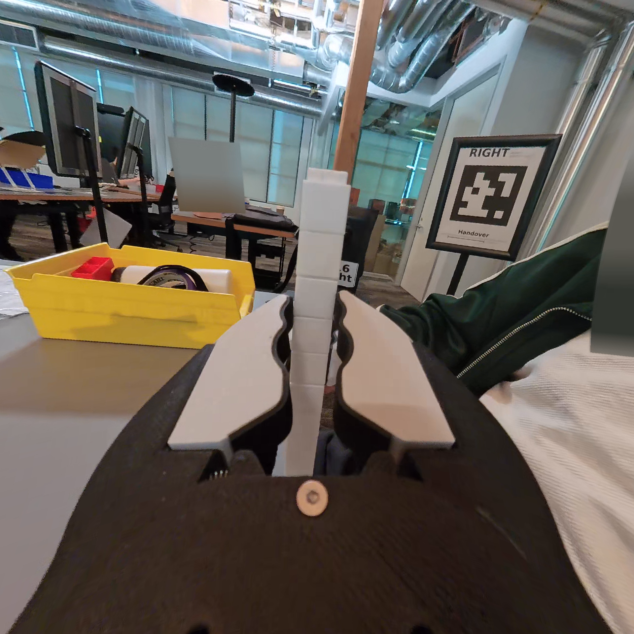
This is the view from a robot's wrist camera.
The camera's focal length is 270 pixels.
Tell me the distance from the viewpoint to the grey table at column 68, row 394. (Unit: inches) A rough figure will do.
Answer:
12 in
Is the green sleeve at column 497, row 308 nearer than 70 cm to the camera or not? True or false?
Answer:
True
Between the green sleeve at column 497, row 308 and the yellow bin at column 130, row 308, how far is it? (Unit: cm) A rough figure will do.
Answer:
51 cm
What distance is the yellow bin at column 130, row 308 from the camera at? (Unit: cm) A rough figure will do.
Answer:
37 cm
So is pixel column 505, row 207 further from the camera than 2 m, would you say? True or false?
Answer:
False
